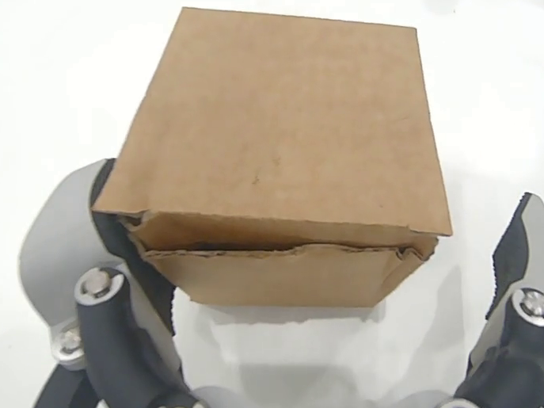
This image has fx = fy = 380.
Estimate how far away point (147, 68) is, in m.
0.219
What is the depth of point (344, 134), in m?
0.099
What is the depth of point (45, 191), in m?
0.182
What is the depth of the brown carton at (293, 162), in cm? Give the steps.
Physical size: about 7.9 cm
Edges: (121, 150), (441, 174)
Size in the image = sqrt((441 - 121)^2 + (174 - 150)^2) = 321 px
Depth = focal length * physical size / size in the image = 380 * 7.9 / 321 = 9.4 cm
